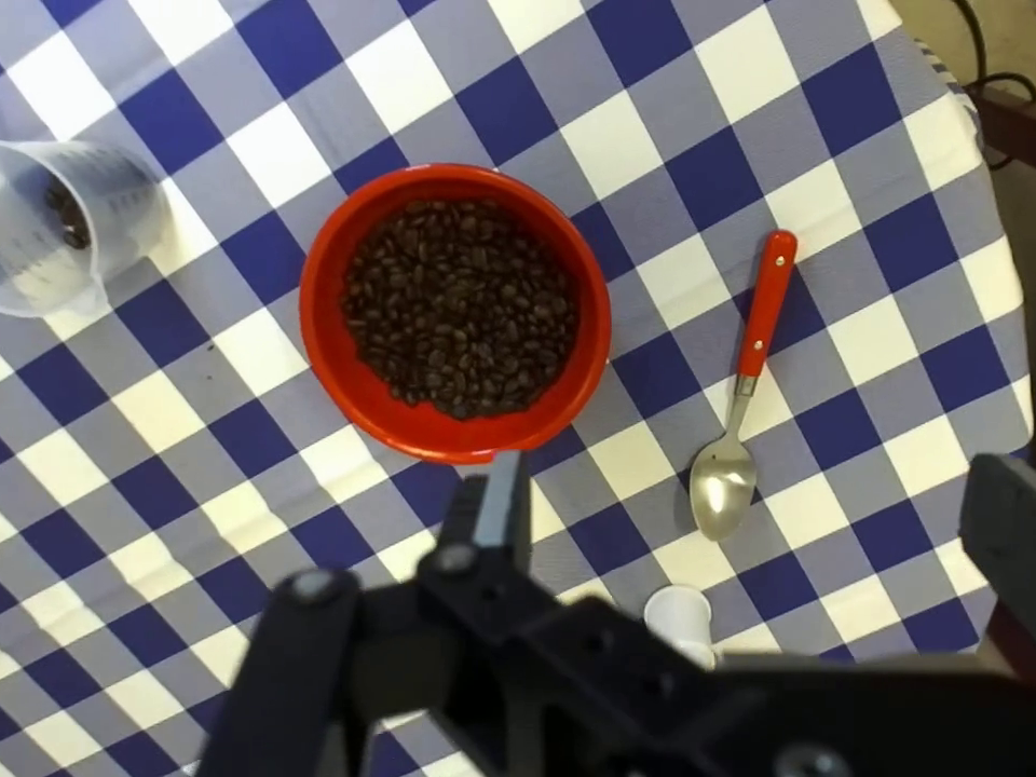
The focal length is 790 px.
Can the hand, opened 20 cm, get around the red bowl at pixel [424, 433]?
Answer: Yep
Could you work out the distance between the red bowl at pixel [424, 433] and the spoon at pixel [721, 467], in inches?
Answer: It's about 7.1 in.
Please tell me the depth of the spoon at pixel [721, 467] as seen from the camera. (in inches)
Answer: About 19.3 in.
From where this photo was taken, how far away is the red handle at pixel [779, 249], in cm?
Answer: Estimated at 44.7 cm.
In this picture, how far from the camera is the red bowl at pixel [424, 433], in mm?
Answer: About 457 mm from the camera.
